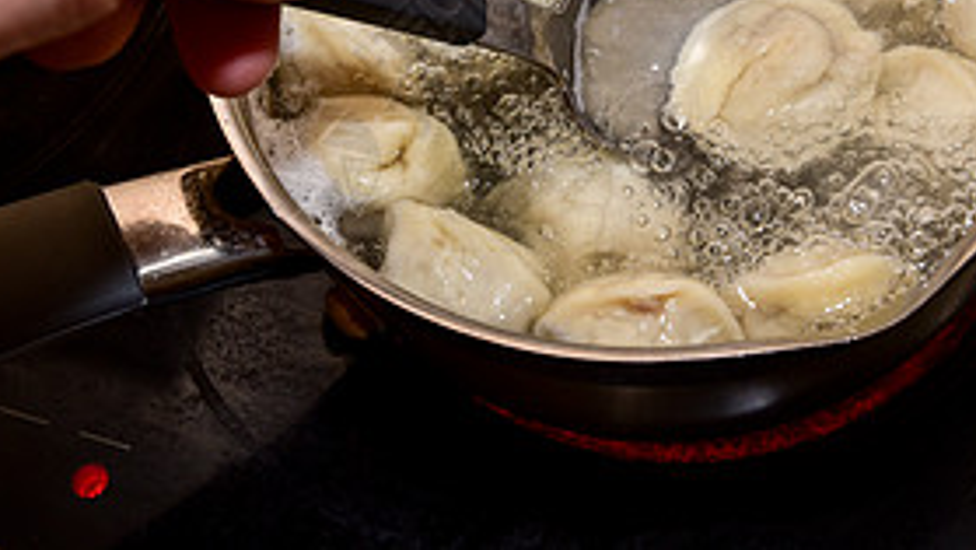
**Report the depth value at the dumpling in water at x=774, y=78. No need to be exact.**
49 cm

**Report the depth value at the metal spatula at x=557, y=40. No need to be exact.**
50 cm

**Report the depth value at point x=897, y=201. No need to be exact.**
48 cm

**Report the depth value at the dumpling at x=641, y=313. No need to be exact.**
46 cm

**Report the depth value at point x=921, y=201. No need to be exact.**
48 cm

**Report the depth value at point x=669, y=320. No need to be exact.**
46 cm

